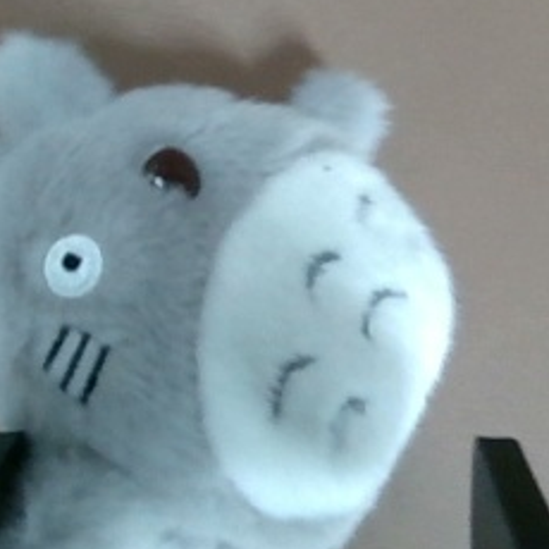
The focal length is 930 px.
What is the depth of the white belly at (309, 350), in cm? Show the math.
Physical size ≈ 5.4 cm
Edges: (241, 487), (390, 188)
Size in pixels = √((390 − 241)² + (487 − 188)²) = 334 px
Depth = focal length × physical size ÷ size in pixels = 930 × 5.4 ÷ 334 = 15.0 cm
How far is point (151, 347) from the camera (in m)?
0.138
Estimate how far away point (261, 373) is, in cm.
13.8
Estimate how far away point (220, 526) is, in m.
0.142
